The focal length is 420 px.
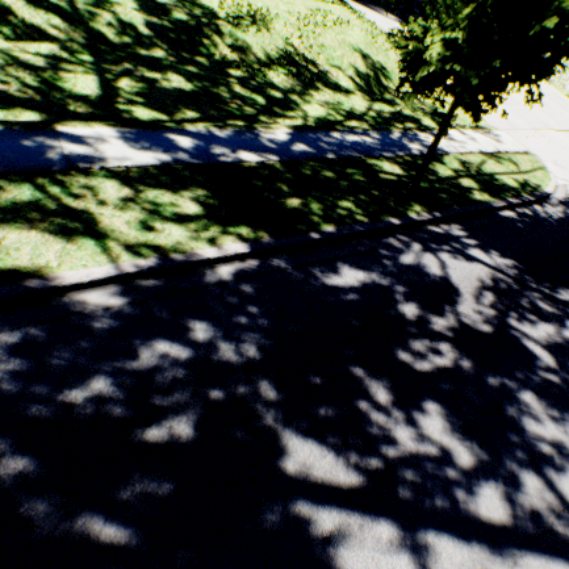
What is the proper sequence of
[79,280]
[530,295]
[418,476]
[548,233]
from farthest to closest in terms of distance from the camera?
1. [548,233]
2. [530,295]
3. [79,280]
4. [418,476]

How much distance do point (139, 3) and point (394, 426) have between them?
37.3 feet

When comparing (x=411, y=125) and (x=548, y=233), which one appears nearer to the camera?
(x=548, y=233)

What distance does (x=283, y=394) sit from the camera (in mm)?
4482

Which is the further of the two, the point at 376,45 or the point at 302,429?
the point at 376,45

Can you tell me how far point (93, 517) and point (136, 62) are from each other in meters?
8.69

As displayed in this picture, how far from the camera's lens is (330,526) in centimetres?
369

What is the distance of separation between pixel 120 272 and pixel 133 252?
356mm

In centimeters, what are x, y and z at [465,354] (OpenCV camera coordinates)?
(245, 93, 546)

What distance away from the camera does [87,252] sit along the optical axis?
5114 mm

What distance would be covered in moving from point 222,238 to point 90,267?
1621 millimetres

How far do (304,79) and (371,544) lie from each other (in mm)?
10621

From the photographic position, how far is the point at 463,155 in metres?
10.2

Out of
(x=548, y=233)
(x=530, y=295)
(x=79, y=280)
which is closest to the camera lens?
(x=79, y=280)

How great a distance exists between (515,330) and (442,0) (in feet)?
15.4

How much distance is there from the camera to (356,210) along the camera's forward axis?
7124mm

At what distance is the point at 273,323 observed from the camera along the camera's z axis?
16.8 feet

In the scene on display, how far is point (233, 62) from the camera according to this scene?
10512mm

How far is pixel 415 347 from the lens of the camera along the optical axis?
5.35 meters

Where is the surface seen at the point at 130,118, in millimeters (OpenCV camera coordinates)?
(-2658, -2937, 7639)

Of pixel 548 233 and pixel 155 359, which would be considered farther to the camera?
pixel 548 233

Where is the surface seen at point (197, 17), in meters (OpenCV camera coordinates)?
(-2.22, -6.98, 10.95)

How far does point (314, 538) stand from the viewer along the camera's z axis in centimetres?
361
